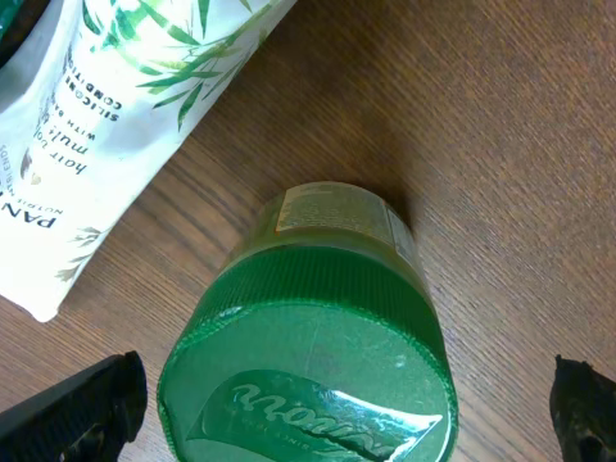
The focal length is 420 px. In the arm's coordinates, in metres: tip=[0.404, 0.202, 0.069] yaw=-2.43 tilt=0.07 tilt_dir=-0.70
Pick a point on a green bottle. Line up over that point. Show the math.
Green bottle: at (306, 379)
Going straight down, the gripper lands at: (336, 382)
Error right in the picture: about -0.006 m
Error up in the picture: about 0.007 m
Picture right, in the arm's axes = (cos(yaw), sin(yaw)) = (cos(-2.43), sin(-2.43)) = (-0.757, -0.653)
Picture up, in the arm's axes = (-sin(yaw), cos(yaw)) = (0.653, -0.757)
Move = error right * picture right + error up * picture up = -0.006 * (-0.757, -0.653) + 0.007 * (0.653, -0.757) = (0.009, -0.001) m
New position = tip + move = (0.404, 0.202) + (0.009, -0.001) = (0.413, 0.201) m
Distance to move = sqrt(0.009^2 + (-0.001)^2) = 0.009 m
Lined up before the move (within 0.02 m)? 0.009 < 0.02, so yes
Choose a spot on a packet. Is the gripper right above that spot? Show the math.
Packet: at (89, 109)
Going straight down, the gripper lands at: (336, 382)
Error right in the picture: about -0.066 m
Error up in the picture: about 0.057 m
Picture right, in the arm's axes = (cos(yaw), sin(yaw)) = (cos(-2.43), sin(-2.43)) = (-0.757, -0.653)
Picture up, in the arm's axes = (-sin(yaw), cos(yaw)) = (0.653, -0.757)
Move = error right * picture right + error up * picture up = -0.066 * (-0.757, -0.653) + 0.057 * (0.653, -0.757) = (0.087, 0.000) m
New position = tip + move = (0.404, 0.202) + (0.087, 0.000) = (0.491, 0.202) m
Distance to move = sqrt(0.087^2 + 0.000^2) = 0.087 m
Lined up (within 0.02 m)? 0.087 >= 0.02, so no
